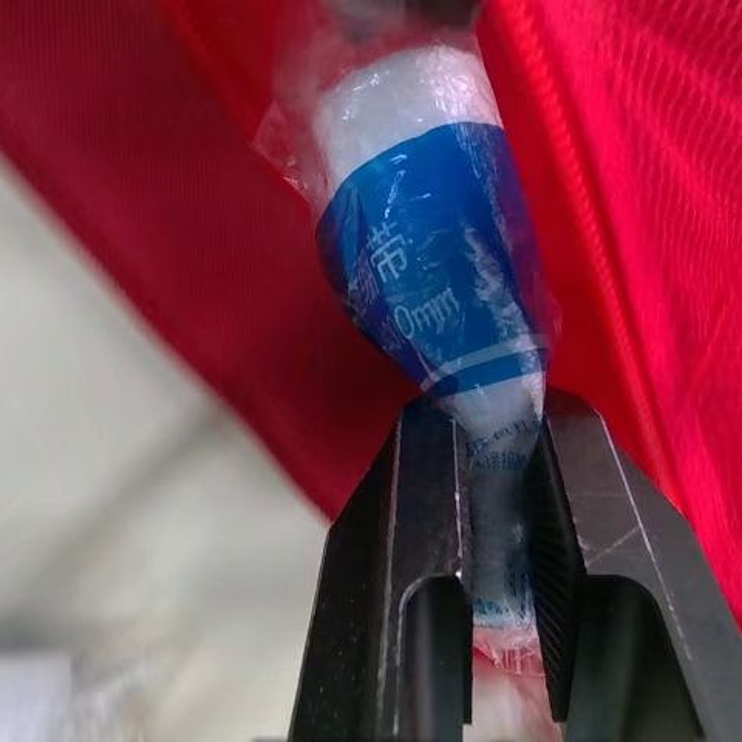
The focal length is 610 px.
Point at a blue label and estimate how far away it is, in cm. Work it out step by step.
Position in the image: (424, 235)
Edge pixels: (400, 144), (466, 389)
Size in pixels = √((466 − 400)² + (389 − 144)²) = 254 px
Actual size ≈ 3.1 cm
Depth = focal length × actual size ÷ size in pixels = 610 × 3.1 ÷ 254 = 7.4 cm
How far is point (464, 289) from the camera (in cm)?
7.3
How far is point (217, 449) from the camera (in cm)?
9.9
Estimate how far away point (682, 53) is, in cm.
11.8
